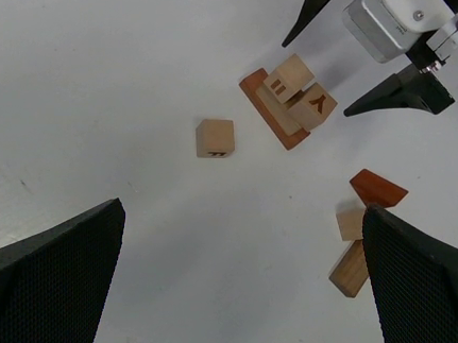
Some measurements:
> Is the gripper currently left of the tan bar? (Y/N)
Y.
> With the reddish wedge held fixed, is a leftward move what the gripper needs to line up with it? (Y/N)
N.
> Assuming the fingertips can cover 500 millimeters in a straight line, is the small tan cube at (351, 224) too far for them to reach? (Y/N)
N.
